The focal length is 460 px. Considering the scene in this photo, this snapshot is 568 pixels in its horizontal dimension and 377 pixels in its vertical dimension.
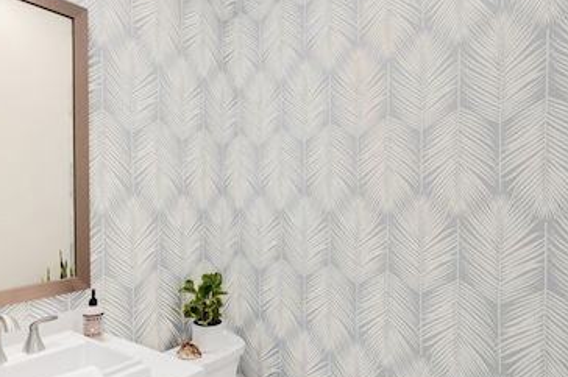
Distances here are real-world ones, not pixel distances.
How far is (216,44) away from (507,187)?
1279 millimetres

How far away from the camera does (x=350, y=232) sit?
173 cm

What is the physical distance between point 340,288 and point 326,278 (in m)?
0.07

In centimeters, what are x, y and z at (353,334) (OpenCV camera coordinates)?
(26, 55, 172)

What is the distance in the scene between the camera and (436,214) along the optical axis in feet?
5.15

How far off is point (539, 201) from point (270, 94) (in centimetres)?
105

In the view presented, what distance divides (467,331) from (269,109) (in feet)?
3.62

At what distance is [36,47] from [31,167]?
0.36m

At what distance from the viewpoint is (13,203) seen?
1.32 metres

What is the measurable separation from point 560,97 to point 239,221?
4.03 ft

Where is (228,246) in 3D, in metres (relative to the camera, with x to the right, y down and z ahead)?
(-0.25, 0.26, 2.01)

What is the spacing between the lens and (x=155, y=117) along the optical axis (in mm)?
1722

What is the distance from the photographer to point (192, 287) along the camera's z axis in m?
1.76

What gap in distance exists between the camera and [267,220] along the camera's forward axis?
1.92 meters

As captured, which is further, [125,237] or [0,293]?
[125,237]

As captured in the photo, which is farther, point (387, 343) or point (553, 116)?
point (387, 343)

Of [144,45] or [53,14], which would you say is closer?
[53,14]

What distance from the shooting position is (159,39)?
1.74 meters

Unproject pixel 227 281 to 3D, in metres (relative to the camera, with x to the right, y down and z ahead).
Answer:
(-0.25, 0.41, 2.01)

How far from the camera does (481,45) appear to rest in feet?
4.95

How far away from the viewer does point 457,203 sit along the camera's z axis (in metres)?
1.53
